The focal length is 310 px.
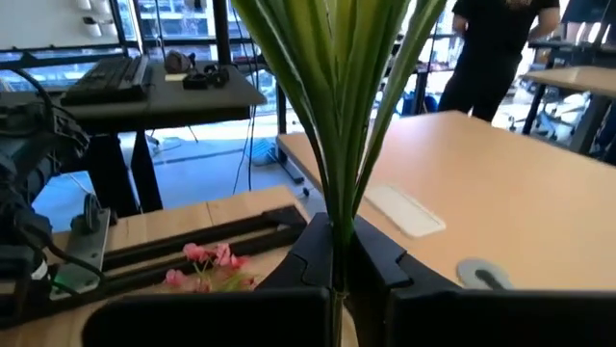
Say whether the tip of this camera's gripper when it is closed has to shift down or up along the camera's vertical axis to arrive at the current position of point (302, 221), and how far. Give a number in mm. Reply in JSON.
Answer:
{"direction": "down", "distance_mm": 62}

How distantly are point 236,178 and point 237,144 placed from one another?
2.209 feet

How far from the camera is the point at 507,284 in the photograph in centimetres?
44.2

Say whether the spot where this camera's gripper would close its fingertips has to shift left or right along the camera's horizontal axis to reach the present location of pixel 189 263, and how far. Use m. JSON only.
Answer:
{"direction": "left", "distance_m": 0.191}

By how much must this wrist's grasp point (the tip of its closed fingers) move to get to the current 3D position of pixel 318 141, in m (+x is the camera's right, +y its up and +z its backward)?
(-0.009, 0.027, 0.022)

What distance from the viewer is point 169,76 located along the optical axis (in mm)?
901

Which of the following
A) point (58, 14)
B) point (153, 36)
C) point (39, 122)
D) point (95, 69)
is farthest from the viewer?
point (153, 36)

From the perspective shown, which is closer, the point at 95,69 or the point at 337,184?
the point at 337,184

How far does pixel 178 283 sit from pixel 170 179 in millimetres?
2008

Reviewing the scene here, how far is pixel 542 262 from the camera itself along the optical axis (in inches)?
19.05

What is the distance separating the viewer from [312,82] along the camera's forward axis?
8.1 centimetres

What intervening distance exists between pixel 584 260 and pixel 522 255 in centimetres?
9.5

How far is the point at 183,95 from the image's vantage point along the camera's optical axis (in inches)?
29.87

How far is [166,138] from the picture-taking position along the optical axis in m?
2.93

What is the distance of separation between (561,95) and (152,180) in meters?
3.91

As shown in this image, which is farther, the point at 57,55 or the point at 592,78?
the point at 57,55

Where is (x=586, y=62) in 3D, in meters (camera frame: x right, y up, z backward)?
(1.950, 0.795, -2.215)

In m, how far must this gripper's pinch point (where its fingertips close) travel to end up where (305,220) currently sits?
0.43

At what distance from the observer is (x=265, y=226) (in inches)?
20.73

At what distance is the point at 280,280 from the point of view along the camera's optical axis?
0.206 feet

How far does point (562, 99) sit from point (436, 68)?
1.83 meters

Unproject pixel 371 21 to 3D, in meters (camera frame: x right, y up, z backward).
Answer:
(0.014, 0.037, -0.076)

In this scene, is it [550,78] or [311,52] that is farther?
[550,78]

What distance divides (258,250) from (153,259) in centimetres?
15.4

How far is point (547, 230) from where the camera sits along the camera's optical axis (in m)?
0.56

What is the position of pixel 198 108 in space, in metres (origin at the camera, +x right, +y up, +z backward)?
(-0.265, 0.149, -0.715)

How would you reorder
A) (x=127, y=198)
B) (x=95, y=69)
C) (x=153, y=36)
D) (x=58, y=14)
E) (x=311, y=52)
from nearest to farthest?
(x=311, y=52), (x=127, y=198), (x=95, y=69), (x=58, y=14), (x=153, y=36)
